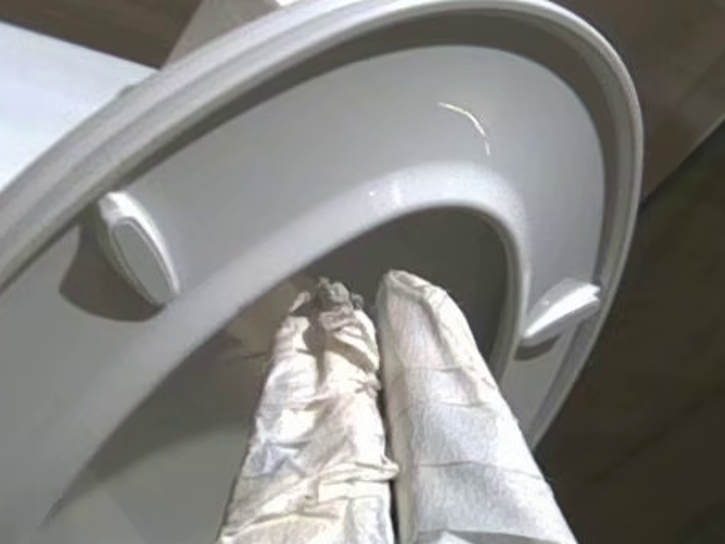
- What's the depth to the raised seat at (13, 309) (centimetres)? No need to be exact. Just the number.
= 31
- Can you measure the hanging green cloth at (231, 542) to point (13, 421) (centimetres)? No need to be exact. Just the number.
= Hanging green cloth not visible
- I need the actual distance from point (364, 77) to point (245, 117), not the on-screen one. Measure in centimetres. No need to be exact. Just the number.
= 4
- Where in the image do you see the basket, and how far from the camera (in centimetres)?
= Not in frame
